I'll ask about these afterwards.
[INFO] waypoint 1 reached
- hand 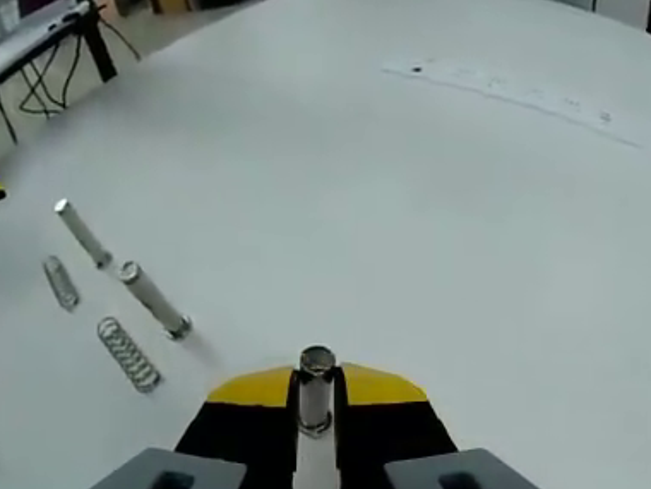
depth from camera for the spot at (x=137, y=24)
377.9 cm
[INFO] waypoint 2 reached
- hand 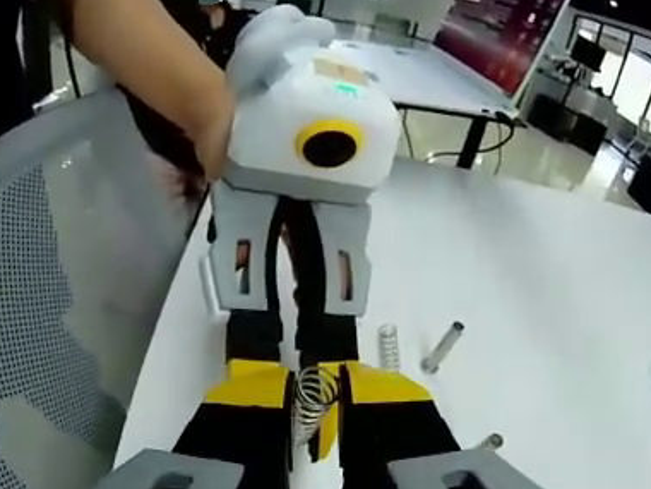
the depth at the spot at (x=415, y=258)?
40.6 cm
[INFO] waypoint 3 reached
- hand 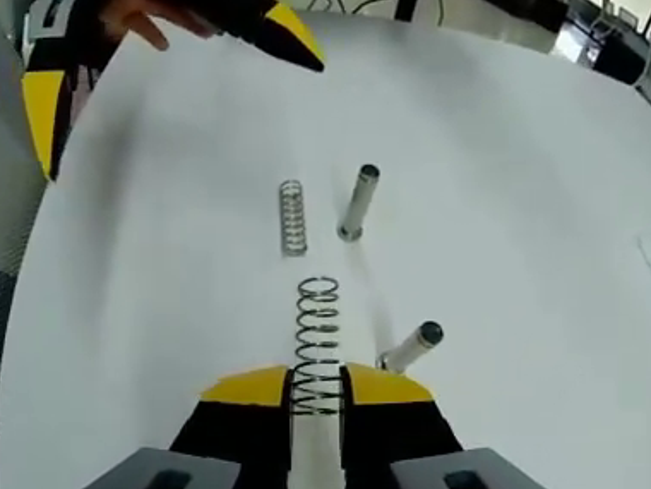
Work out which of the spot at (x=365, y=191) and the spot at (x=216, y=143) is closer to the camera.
the spot at (x=365, y=191)
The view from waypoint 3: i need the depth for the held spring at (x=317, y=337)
19.8 cm
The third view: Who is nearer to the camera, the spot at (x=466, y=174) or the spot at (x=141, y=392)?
the spot at (x=141, y=392)
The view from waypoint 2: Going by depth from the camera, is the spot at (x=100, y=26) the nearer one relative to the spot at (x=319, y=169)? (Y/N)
N
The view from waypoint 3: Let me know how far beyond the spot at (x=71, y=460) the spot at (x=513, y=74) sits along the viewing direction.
34.5 cm
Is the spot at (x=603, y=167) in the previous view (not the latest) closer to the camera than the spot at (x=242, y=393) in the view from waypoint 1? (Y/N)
N
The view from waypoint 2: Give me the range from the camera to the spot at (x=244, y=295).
15.5 cm
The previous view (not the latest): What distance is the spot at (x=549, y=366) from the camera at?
30.7 cm
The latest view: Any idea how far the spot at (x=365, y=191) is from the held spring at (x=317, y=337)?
8.7 cm
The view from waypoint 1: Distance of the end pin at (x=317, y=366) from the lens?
12.1 cm
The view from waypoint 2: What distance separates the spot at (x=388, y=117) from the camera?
13.8 cm
